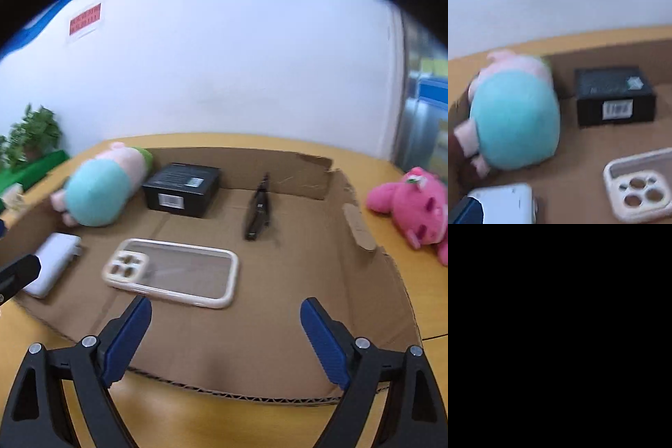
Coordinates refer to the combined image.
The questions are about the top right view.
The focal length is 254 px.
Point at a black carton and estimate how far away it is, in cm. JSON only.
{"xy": [615, 95], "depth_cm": 30.0}
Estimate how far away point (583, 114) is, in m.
0.309
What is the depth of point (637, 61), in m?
0.387
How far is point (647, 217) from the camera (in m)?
0.190
